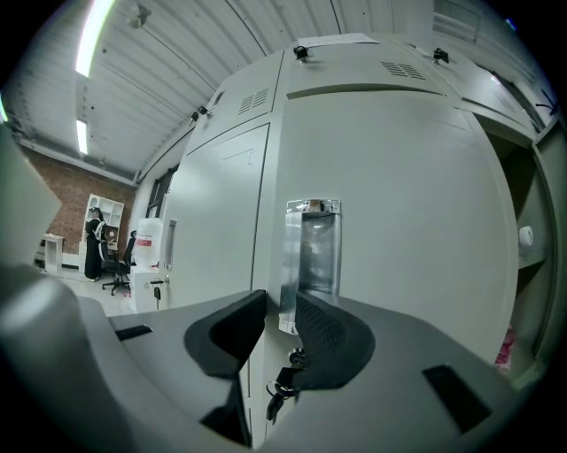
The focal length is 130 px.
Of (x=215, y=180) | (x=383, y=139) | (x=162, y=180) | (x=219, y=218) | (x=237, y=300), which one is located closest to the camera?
(x=237, y=300)

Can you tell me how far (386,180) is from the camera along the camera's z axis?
0.348ft

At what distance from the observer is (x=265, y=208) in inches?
5.81

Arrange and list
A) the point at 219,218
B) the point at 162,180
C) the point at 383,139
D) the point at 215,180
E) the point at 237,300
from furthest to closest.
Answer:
the point at 162,180, the point at 215,180, the point at 219,218, the point at 383,139, the point at 237,300

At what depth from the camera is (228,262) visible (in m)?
0.157

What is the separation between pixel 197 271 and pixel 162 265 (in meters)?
0.155

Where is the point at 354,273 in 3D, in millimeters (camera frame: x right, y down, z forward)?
(63, 43, 104)

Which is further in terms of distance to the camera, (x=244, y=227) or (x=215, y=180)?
(x=215, y=180)

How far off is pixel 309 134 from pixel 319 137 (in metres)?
0.013

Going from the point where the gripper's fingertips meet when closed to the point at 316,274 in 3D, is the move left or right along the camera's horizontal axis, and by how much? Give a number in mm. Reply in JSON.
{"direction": "right", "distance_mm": 37}

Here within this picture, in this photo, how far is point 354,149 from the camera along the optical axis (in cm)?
11.8

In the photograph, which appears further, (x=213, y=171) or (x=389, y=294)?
(x=213, y=171)

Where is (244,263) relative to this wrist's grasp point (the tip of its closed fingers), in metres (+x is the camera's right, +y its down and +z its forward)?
(-0.036, -0.008, 0.040)

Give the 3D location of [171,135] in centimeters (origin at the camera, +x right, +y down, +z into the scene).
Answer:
(-189.3, -152.0, 165.9)

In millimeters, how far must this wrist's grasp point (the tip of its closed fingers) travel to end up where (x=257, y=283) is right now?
35

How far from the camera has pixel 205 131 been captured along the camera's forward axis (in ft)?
0.911

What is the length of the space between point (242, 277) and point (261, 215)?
74 mm

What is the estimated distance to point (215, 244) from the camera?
172 millimetres

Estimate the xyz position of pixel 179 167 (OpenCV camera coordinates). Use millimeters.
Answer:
(-277, -153, 295)

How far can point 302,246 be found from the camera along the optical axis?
0.377 feet

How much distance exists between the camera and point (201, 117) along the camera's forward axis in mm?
306

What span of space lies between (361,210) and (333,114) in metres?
0.122

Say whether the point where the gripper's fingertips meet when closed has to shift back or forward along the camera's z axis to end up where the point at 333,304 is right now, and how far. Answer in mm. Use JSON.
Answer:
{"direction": "back", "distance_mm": 32}

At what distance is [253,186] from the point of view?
16.2 centimetres

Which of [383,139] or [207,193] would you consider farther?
[207,193]

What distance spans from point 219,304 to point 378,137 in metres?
0.208

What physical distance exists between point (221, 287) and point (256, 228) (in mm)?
90
